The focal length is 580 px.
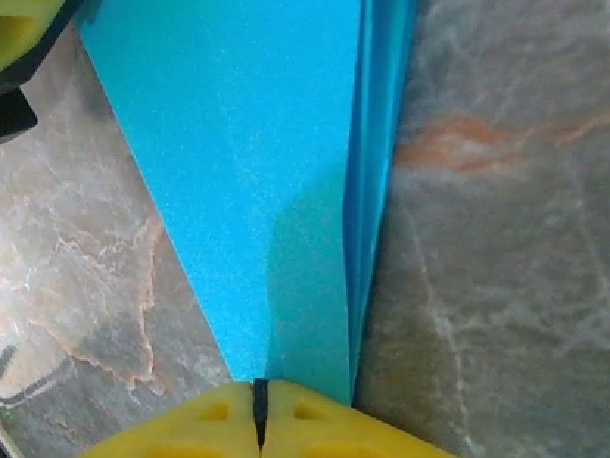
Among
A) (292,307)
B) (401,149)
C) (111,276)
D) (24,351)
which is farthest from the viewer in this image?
(24,351)

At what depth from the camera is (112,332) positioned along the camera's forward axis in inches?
5.66

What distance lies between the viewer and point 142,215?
0.370 feet

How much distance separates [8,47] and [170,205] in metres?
0.036

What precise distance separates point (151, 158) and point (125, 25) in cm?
2.2

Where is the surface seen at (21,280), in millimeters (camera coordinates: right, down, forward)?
(-98, 18, 193)

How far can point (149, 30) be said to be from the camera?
3.38 inches

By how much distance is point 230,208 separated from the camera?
87mm

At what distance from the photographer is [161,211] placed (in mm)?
102

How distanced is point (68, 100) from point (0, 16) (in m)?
0.047

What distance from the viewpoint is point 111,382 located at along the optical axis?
0.514 ft

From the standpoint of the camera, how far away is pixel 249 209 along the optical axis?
84 mm

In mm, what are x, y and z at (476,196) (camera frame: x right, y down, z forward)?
(17, -3, 59)

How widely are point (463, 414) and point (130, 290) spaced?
8.2 cm

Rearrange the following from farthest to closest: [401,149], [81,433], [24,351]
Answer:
1. [24,351]
2. [81,433]
3. [401,149]

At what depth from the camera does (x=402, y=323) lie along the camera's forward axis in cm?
7.2

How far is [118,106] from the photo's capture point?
100mm

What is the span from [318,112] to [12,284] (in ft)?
0.576

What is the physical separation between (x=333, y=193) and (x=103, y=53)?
0.053 meters

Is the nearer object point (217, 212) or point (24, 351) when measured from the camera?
point (217, 212)

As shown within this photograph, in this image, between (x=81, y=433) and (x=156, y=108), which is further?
(x=81, y=433)

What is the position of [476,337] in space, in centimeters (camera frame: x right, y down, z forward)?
(1.9, 1.2, 6.5)
